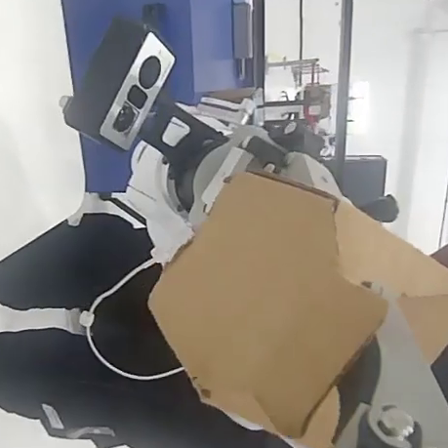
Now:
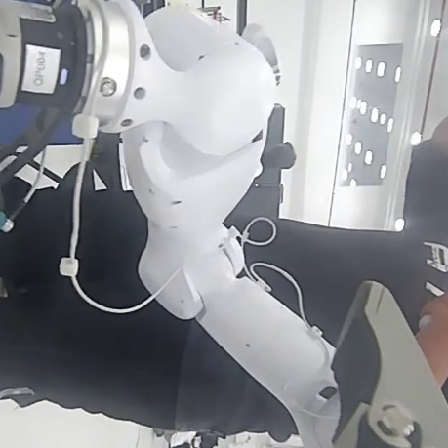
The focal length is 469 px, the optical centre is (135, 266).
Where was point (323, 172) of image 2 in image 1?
[428, 227]
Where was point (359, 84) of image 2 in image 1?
out of view
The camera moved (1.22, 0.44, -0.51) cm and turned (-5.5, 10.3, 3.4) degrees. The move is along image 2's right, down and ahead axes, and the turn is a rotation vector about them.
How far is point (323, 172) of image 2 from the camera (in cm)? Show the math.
In image 1: (428, 227)
Lens distortion: too large to triangulate
Depth ≈ 726.7 cm
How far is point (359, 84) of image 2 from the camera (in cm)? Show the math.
In image 1: out of view, so can't triangulate
Depth ≈ 693.0 cm
